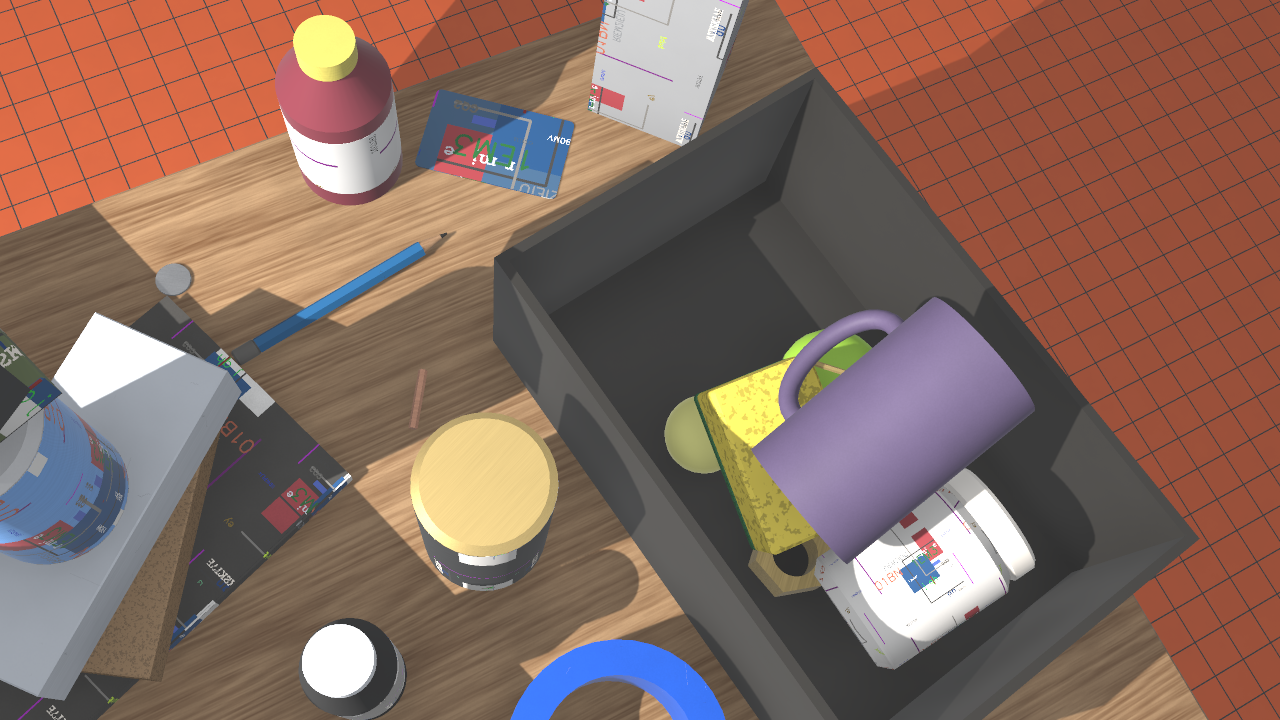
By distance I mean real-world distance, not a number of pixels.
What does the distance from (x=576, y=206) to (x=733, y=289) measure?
10.6 cm

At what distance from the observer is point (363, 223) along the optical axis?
0.695 meters

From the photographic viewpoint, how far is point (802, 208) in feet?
2.333

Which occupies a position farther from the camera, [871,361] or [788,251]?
[788,251]

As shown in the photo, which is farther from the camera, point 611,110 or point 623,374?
point 611,110

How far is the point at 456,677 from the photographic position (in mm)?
622

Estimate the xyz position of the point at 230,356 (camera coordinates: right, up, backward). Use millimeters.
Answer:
(-226, 2, -661)

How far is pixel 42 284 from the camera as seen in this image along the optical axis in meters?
0.661

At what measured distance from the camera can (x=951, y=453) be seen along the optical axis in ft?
1.723

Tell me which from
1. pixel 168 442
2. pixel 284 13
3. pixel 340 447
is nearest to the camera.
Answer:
pixel 168 442

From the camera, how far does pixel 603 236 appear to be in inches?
24.72

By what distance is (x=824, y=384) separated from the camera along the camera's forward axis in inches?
24.93

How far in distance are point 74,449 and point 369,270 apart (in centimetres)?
22.6

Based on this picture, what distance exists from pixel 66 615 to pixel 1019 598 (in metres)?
0.489

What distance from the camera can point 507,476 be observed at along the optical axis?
535 mm

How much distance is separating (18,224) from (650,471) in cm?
131.9

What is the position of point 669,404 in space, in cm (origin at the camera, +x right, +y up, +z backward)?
(1.7, -2.5, -68.0)

